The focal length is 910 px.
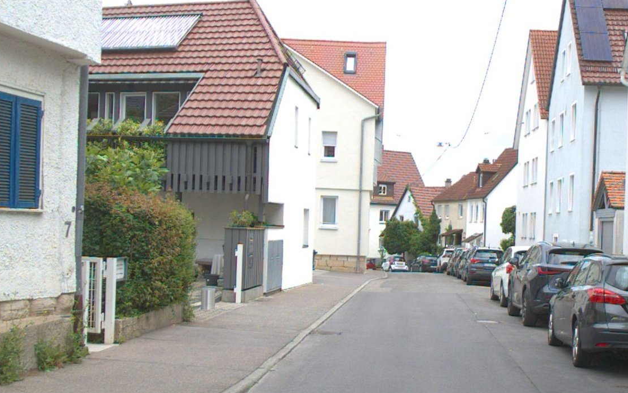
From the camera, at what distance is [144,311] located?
13.4 m

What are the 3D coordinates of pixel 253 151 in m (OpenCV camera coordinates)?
(-1.48, -1.07, 22.96)

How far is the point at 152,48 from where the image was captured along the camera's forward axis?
2724 centimetres

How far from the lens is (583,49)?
3539 centimetres

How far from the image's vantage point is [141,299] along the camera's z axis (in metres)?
13.0

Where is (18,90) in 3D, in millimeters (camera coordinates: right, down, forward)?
(-2911, -997, 9338)

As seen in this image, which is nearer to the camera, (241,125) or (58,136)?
(58,136)

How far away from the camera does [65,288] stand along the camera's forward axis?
1012 cm

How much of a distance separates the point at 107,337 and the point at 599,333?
6.38 metres

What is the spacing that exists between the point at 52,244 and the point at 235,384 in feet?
8.02

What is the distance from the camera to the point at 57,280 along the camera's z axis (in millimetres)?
9999

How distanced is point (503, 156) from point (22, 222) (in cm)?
7117

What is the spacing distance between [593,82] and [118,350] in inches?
1048

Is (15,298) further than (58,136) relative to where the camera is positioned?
No

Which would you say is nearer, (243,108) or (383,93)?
(243,108)

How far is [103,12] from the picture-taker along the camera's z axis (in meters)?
10.3

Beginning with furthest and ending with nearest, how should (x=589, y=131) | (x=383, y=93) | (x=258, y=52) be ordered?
(x=383, y=93) → (x=589, y=131) → (x=258, y=52)

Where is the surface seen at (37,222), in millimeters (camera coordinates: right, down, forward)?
(-2844, 261, 9668)

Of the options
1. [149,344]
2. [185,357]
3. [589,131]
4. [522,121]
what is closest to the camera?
[185,357]

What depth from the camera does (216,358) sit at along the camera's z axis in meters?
11.4

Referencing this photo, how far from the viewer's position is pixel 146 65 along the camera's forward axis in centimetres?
2703

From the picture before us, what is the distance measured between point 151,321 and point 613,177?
68.0 feet

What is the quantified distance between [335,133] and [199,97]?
19039 millimetres
